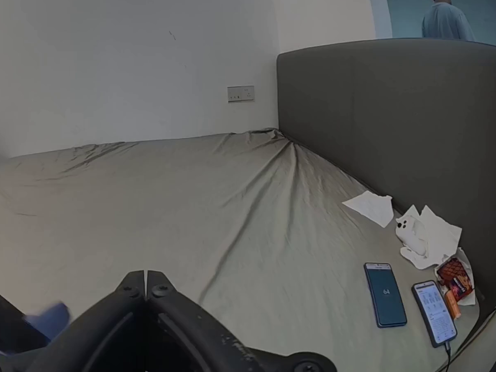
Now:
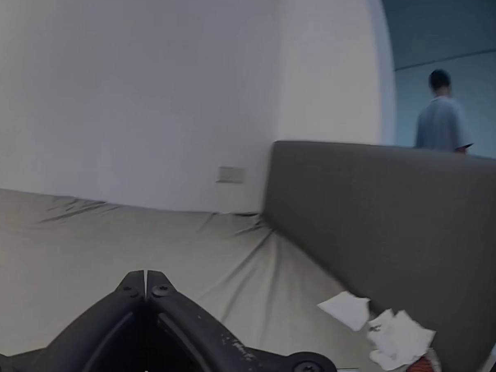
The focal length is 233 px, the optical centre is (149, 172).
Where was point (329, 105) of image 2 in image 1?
[323, 9]
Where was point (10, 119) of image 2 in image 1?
[16, 89]
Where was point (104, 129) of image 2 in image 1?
[107, 73]
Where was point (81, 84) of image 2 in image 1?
[75, 37]
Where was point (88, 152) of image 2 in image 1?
[97, 99]
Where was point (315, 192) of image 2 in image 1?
[324, 95]
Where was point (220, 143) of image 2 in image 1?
[223, 64]
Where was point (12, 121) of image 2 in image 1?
[17, 90]
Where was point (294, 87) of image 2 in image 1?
out of view
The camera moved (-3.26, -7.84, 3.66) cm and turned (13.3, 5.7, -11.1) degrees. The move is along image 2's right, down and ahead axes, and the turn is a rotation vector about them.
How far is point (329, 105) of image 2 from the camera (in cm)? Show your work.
Same point in image 1: (323, 9)
Lens distortion: too large to triangulate
Estimated depth ~ 83.2 cm
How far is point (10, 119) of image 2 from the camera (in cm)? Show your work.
Same point in image 1: (16, 89)
Lens distortion: too large to triangulate
Estimated depth ~ 143.2 cm
